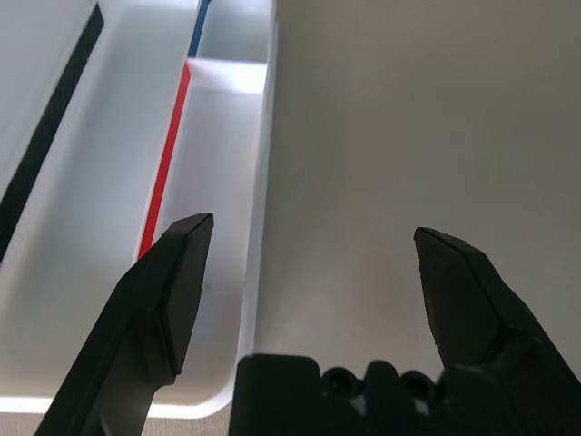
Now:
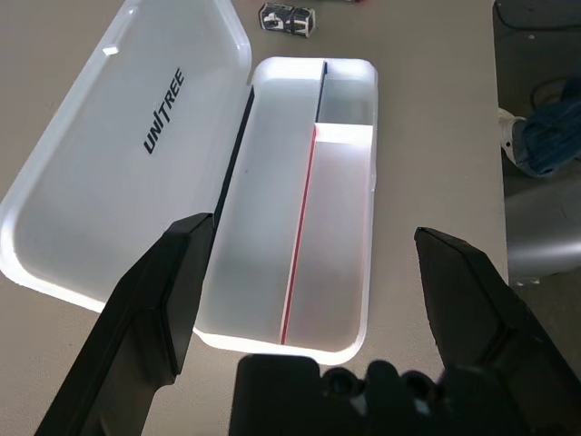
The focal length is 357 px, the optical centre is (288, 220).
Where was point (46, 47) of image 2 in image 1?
out of view
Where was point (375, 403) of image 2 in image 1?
on the gripper
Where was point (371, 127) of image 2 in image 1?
moved
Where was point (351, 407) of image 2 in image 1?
on the gripper
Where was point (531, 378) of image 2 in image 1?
on the gripper
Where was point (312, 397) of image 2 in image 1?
on the gripper
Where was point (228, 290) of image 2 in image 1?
hidden
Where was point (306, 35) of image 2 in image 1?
out of view
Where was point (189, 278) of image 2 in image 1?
on the gripper
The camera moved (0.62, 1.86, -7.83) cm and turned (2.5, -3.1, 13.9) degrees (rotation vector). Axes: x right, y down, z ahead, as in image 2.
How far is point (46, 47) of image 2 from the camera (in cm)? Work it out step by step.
In image 1: out of view, so can't triangulate
Depth ≈ 34.1 cm
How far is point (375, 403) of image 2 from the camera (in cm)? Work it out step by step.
In image 1: it moves with the camera, so can't triangulate
Depth ≈ 6.0 cm
